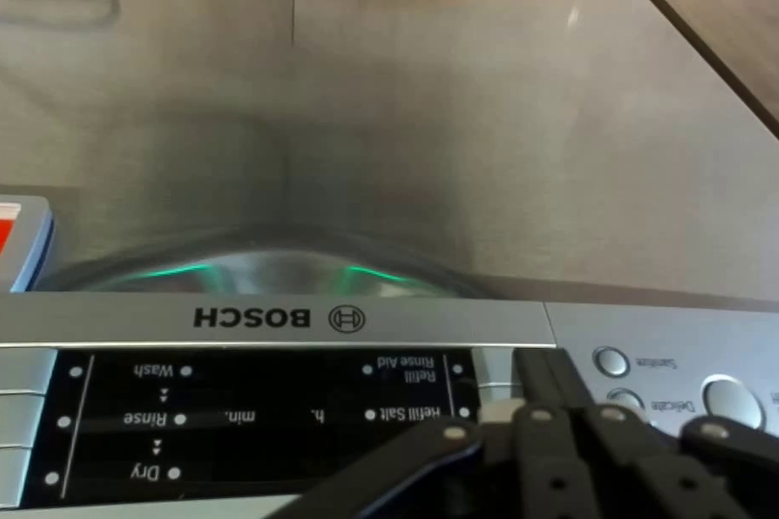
1. What's the depth of the black display in this frame?
roughly 171 mm
2. How long is the black display in actual size?
roughly 120 mm
